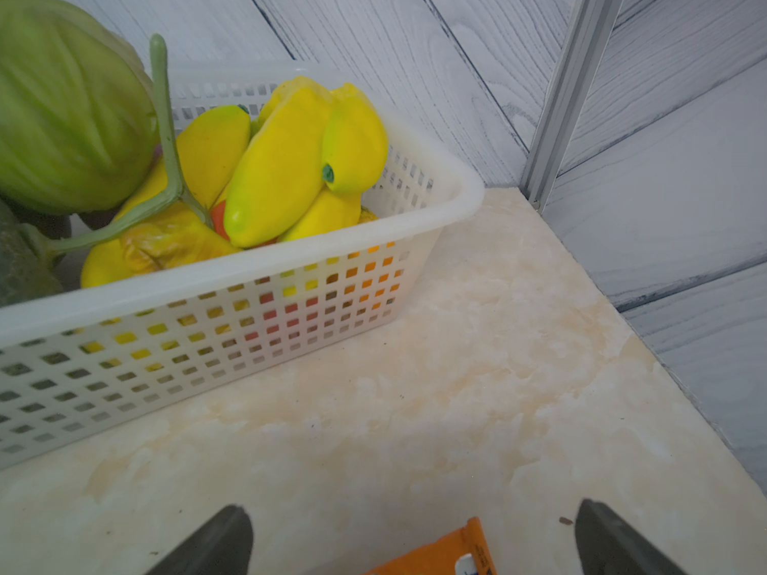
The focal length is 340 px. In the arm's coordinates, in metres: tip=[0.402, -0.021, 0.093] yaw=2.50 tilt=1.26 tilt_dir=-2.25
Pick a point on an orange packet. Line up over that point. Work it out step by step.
Orange packet: at (424, 571)
Going straight down, the gripper lands at: (402, 560)
Gap right in the picture ≈ 0.009 m
Gap up in the picture ≈ -0.003 m
Picture right, in the arm's axes = (cos(yaw), sin(yaw)) = (cos(2.50), sin(2.50)) = (-0.801, 0.598)
Picture up, in the arm's axes = (-sin(yaw), cos(yaw)) = (-0.598, -0.801)
Move = gap right × picture right + gap up × picture up = 0.009 × (-0.801, 0.598) + (-0.003) × (-0.598, -0.801) = (-0.005, 0.008) m
Target = tip + move = (0.402, -0.021) + (-0.005, 0.008) = (0.397, -0.013) m
Length of the move = √((-0.005)² + 0.008²) = 0.009 m
Lined up to begin with (within 0.02 m)? 0.009 < 0.02, so yes
